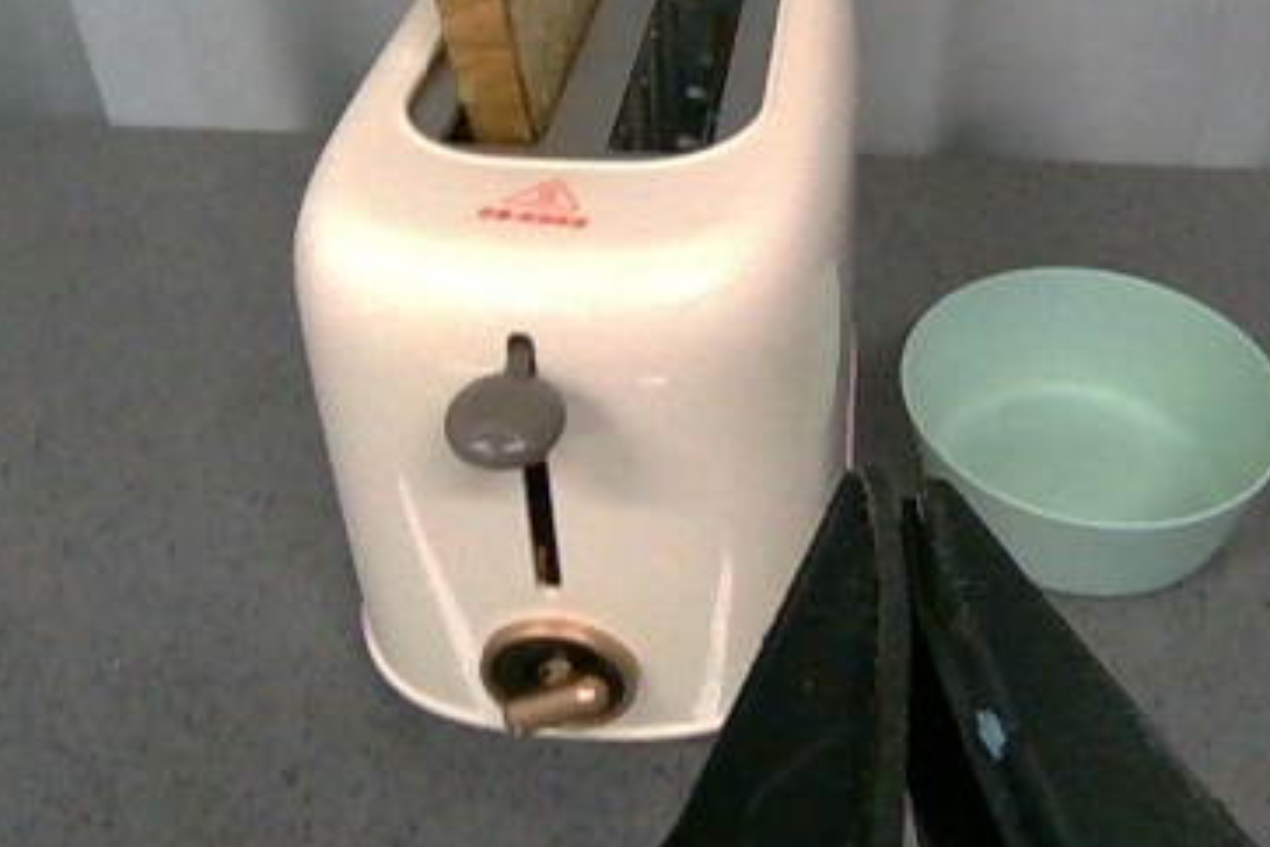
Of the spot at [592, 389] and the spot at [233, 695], the spot at [592, 389] is higher.
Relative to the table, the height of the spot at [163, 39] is 0.051 meters.
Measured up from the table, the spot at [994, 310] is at 0.038 meters.
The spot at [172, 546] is 0.000 meters above the table.
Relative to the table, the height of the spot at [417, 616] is 0.055 meters.
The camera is 0.322 meters above the table.
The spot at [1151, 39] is 0.065 meters above the table.
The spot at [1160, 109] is 0.029 meters above the table.
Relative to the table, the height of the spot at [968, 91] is 0.033 meters.
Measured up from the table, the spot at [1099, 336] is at 0.027 meters.
